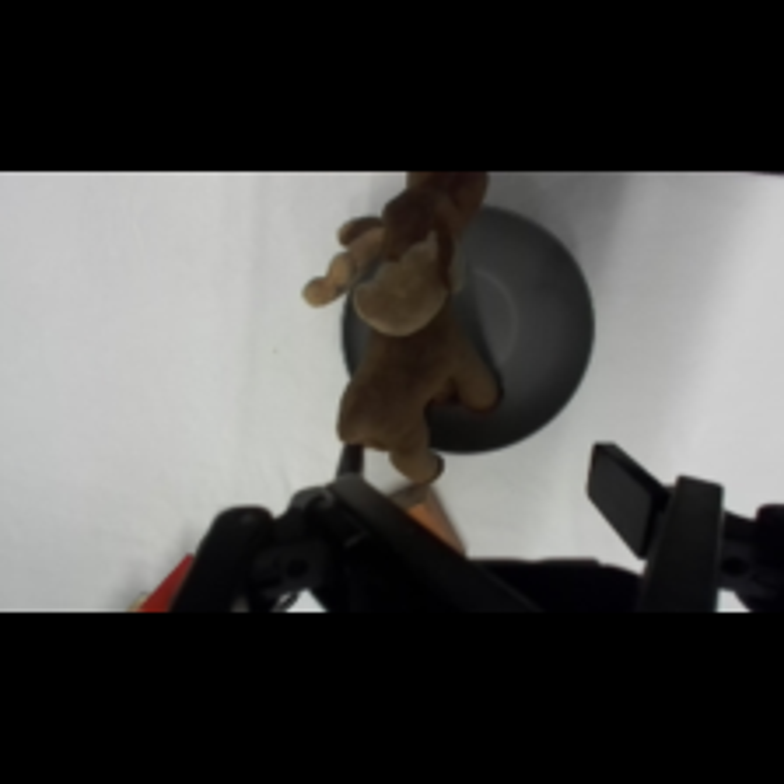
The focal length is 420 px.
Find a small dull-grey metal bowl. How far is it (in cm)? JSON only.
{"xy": [523, 299], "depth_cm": 33.1}
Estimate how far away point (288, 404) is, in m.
0.377
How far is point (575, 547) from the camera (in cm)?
38.6
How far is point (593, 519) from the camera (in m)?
0.379
